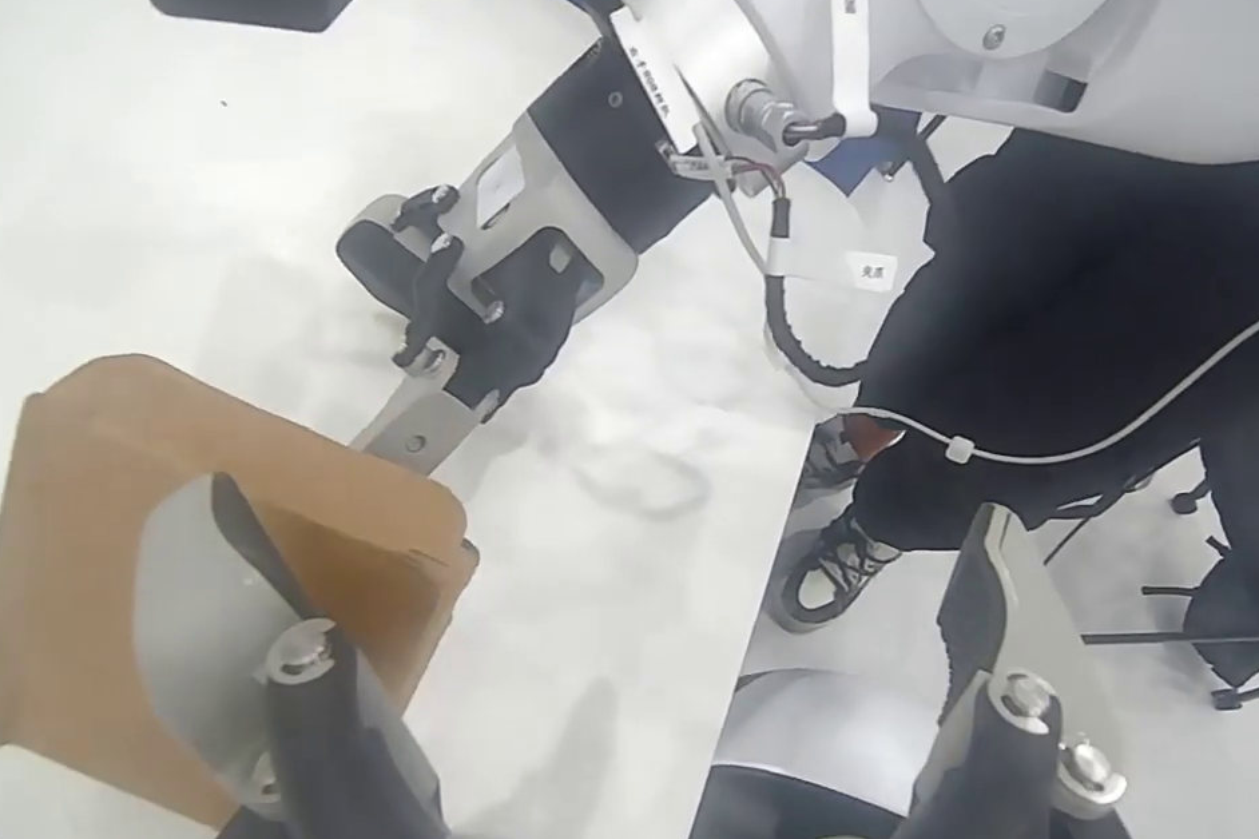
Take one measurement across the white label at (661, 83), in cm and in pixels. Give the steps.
Real size ≈ 3.6 cm
Edge pixels: (622, 8), (695, 146)
Size in pixels = sqrt((695 - 622)^2 + (146 - 8)^2) = 156 px
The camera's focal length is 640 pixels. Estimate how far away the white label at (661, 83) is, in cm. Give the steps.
Distance = focal length * real size / size in pixels = 640 * 3.6 / 156 = 14.8 cm
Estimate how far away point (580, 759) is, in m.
0.247
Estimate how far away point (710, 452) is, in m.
0.328
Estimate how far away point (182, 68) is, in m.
0.293
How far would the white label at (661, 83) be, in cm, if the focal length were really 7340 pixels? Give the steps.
Distance = focal length * real size / size in pixels = 7340 * 3.6 / 156 = 169.4 cm
